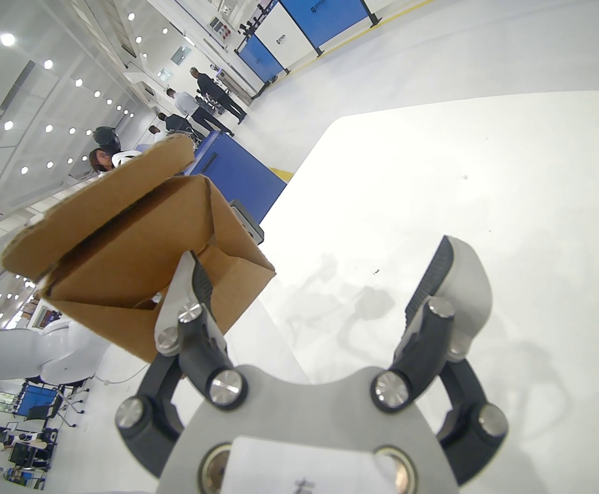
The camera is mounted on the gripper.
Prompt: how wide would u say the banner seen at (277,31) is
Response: Somewhere near 93.0 centimetres.

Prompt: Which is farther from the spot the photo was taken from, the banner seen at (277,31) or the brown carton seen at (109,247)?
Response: The banner sits farther back.

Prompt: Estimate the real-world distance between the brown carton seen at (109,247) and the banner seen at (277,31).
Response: approx 556.4 centimetres

